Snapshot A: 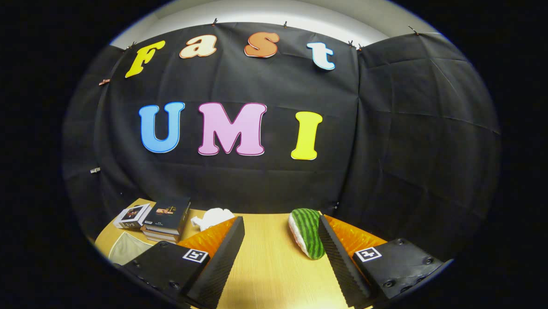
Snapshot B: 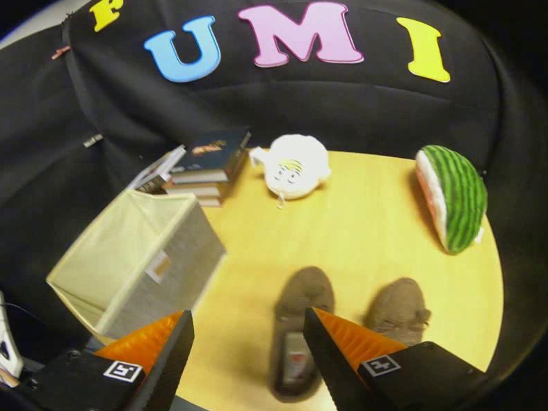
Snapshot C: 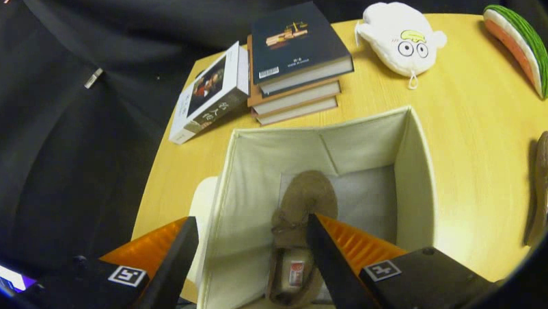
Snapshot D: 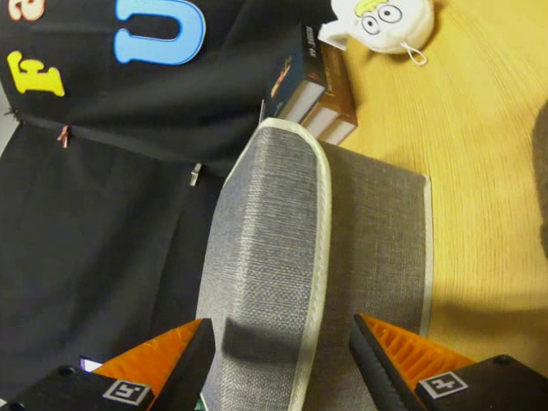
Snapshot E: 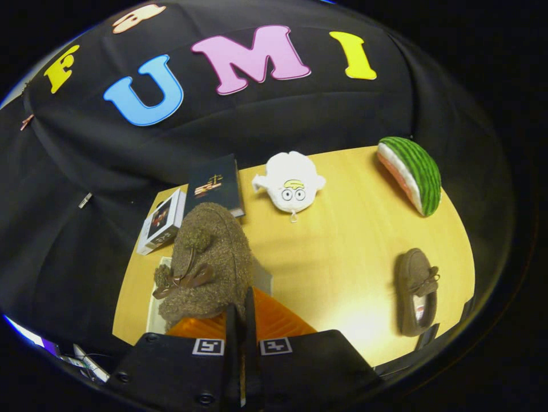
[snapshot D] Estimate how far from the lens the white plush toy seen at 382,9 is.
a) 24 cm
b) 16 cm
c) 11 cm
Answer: a)
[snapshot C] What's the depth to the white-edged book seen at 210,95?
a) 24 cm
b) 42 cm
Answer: b)
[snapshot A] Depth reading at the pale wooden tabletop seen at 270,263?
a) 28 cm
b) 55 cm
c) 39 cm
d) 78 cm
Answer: c)
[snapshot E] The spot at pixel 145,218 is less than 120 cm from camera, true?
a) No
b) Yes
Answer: b)
